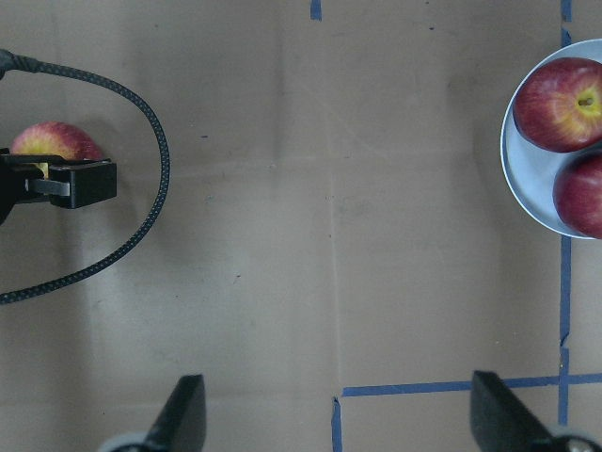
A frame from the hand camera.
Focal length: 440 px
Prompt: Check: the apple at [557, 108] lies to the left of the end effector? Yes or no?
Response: no

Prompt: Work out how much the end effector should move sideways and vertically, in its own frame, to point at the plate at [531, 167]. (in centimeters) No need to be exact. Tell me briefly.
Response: It's 21 cm right and 8 cm up.

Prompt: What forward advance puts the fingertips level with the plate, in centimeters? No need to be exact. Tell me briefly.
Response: I'd say 27 cm.

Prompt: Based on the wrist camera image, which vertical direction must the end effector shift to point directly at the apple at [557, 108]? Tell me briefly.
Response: Looks like up.

